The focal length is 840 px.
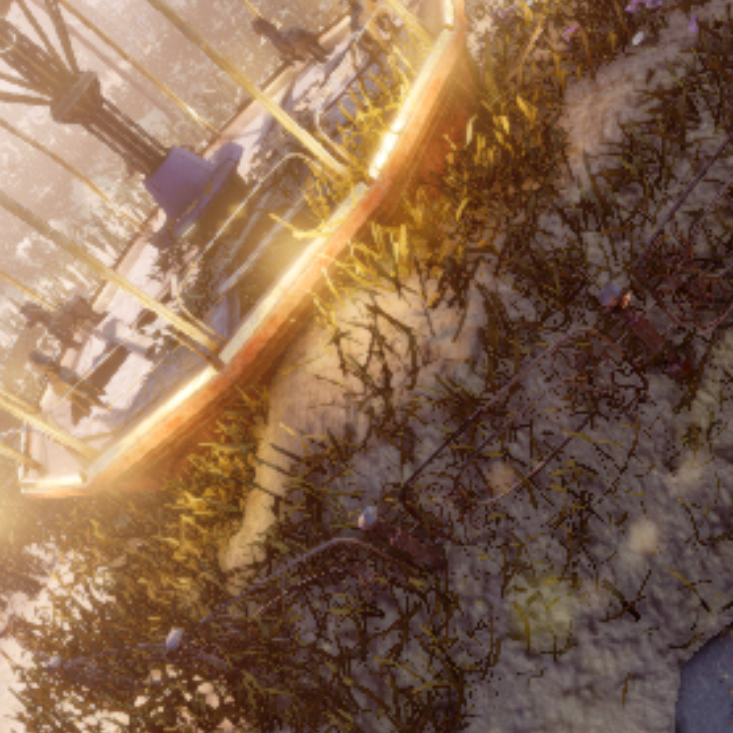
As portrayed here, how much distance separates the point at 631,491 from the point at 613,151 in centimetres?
310

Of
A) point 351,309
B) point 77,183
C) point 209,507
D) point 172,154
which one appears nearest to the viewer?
point 351,309

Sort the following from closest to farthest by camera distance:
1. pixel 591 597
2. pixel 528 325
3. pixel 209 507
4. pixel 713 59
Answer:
pixel 591 597
pixel 528 325
pixel 713 59
pixel 209 507

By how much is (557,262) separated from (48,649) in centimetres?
634

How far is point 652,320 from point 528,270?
945 millimetres

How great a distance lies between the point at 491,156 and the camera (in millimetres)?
7556

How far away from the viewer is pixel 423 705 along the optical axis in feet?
15.7

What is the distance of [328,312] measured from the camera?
771 cm

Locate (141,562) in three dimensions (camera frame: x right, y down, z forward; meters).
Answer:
(-2.17, 1.97, 8.68)

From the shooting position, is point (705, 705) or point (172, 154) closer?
point (705, 705)

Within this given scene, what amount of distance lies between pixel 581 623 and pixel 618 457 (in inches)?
40.8

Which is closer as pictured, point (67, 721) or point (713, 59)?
point (713, 59)

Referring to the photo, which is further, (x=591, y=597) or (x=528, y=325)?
(x=528, y=325)

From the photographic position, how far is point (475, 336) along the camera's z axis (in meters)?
6.01

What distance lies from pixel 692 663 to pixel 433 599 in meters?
1.69

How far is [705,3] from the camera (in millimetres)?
6995

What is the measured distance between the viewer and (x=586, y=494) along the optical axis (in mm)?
5132

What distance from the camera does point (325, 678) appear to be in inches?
225

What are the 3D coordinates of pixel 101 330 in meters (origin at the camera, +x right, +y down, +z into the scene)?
(-3.64, -0.48, 12.60)

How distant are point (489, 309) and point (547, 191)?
1.24 meters

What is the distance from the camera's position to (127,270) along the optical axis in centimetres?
1375

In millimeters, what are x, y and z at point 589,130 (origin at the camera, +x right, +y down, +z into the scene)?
(2007, -2080, 7360)

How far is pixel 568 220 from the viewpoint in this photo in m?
6.02
